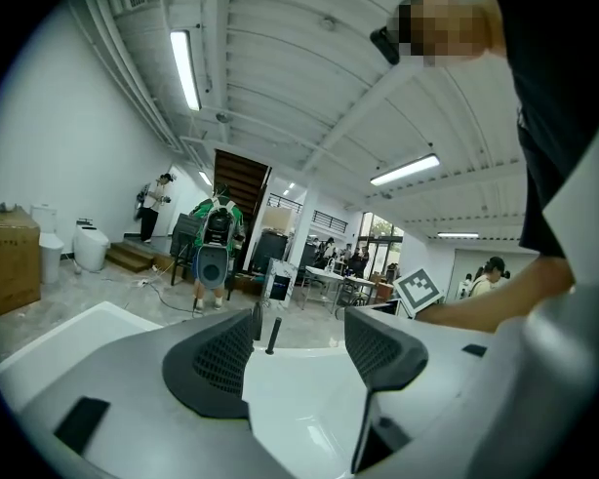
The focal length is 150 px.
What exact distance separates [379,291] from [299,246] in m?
2.804

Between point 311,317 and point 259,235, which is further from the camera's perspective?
point 259,235

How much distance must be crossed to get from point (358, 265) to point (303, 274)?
1869 millimetres

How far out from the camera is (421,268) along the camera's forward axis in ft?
0.687

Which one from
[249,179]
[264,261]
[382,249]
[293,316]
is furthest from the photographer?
[382,249]

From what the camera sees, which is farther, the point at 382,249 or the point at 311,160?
the point at 382,249

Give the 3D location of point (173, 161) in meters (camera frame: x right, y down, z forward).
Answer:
(-3.380, -2.100, 2.959)

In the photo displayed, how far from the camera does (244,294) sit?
260.2 cm

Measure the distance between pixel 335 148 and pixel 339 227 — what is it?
303.2 centimetres

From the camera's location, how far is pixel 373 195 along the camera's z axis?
3.444m

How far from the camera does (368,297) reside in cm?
324.6

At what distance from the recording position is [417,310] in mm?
179

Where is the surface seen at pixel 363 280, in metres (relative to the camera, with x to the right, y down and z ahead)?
(1.580, 1.015, 3.405)

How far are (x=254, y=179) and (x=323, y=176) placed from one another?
174.7 cm

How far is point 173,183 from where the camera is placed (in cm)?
332.6

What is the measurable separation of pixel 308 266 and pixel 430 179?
9.757ft

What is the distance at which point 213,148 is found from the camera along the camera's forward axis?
8.500 feet

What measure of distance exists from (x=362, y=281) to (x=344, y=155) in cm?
278.6

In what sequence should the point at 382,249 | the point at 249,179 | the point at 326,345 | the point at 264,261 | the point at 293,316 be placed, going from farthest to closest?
1. the point at 382,249
2. the point at 249,179
3. the point at 264,261
4. the point at 293,316
5. the point at 326,345

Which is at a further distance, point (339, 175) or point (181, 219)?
point (339, 175)

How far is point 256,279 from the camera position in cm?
276.4

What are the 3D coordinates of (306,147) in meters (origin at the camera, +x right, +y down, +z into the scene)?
(0.134, -1.687, 2.451)

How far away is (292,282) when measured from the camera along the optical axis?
2.520 meters
